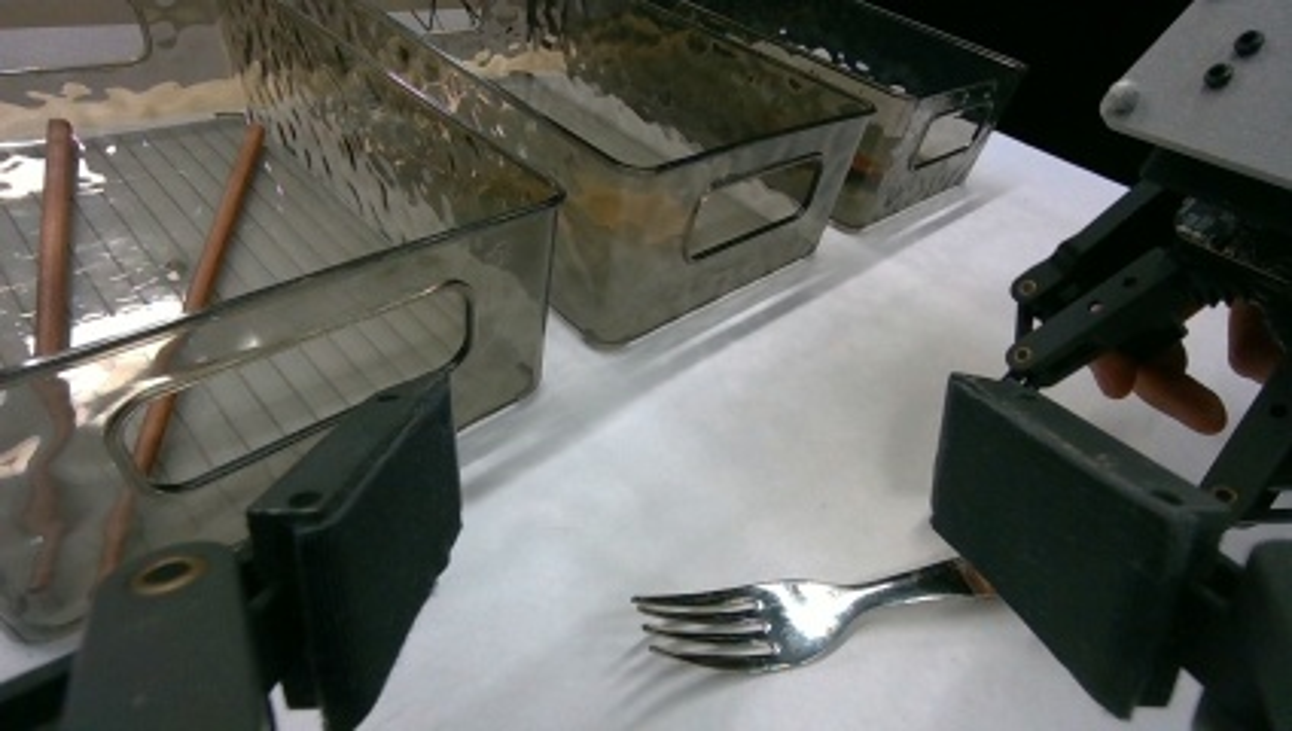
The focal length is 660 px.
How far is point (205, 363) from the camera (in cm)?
13.4
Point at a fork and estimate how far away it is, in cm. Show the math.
Location: (763, 619)
Edge pixels: (810, 581), (819, 657)
Size in pixels = √((819 − 810)² + (657 − 581)²) = 77 px
Actual size ≈ 2.2 cm
Distance = focal length × actual size ÷ size in pixels = 660 × 2.2 ÷ 77 = 18.9 cm
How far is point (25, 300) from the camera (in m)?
0.223
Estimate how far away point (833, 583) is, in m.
0.197
